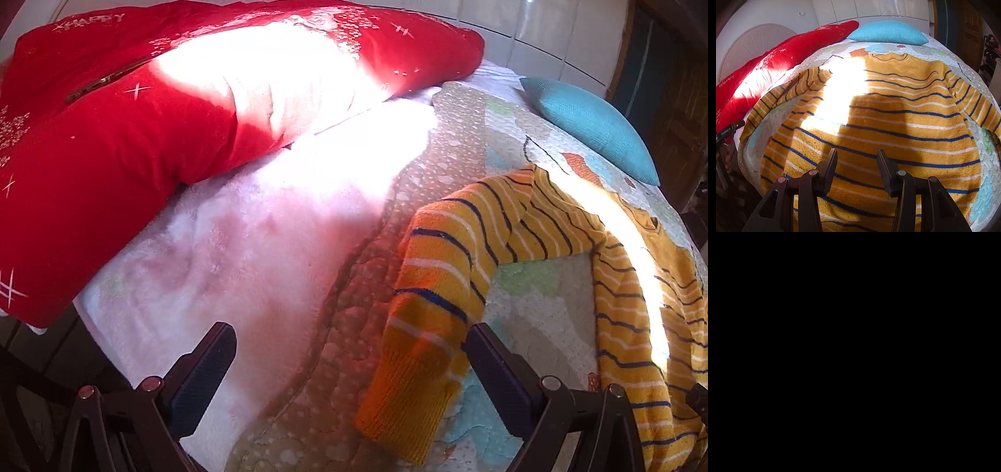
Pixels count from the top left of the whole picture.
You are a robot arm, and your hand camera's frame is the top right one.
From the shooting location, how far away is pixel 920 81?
217 mm

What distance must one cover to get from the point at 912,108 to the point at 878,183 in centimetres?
12.6

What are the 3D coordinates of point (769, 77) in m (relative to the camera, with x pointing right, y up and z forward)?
(-0.436, 0.229, 0.385)

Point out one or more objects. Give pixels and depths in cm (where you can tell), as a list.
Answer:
- small yellow sweater [894, 114]: 16.9 cm
- turquoise cushion [889, 33]: 40.1 cm
- wooden door [970, 26]
- quilted bed cover [987, 192]

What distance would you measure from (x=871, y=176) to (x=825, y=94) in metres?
0.19

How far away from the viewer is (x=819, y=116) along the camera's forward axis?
0.639 feet

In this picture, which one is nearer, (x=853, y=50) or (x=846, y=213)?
(x=846, y=213)

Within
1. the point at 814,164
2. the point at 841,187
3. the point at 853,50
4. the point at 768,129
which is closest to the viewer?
the point at 841,187

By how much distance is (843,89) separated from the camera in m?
0.24

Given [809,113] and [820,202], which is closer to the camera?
[820,202]

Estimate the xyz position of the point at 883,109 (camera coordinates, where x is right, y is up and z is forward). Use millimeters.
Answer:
(45, 22, 180)

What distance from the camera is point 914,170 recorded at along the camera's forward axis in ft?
0.38

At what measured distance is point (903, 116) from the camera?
0.16 m

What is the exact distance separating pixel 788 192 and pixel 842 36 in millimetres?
1014

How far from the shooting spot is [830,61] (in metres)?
0.41

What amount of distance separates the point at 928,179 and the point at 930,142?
0.09m

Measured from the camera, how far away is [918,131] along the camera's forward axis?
145 millimetres

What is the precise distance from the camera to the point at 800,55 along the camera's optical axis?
48.6 centimetres
